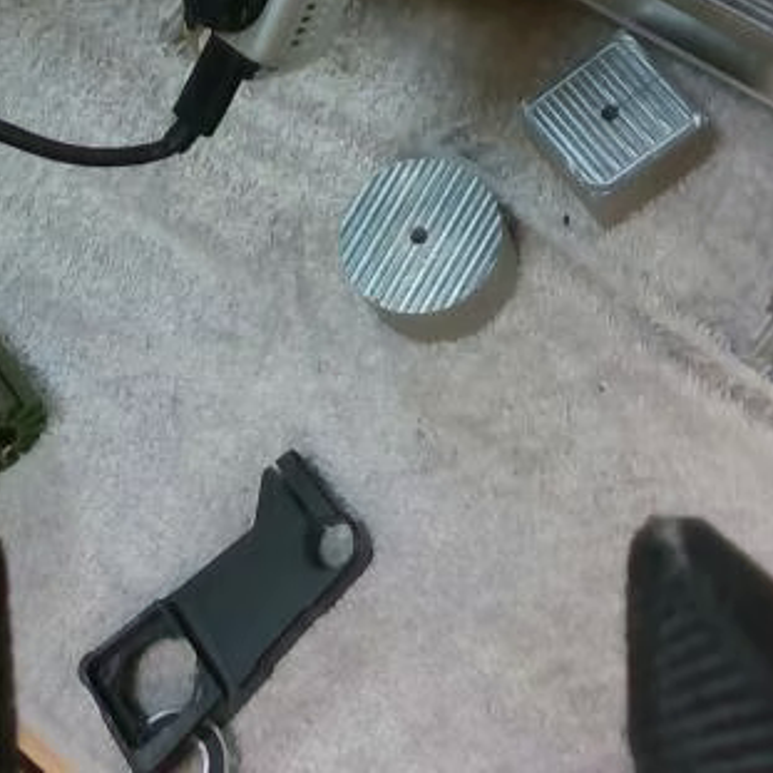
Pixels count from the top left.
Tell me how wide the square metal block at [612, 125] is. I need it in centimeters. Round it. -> About 4cm, judging by the image.
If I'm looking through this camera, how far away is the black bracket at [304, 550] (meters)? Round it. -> It's 0.44m away.
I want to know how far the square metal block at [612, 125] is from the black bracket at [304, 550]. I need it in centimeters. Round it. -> Straight line: 15cm.
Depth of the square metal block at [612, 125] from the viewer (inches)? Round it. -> About 17in.
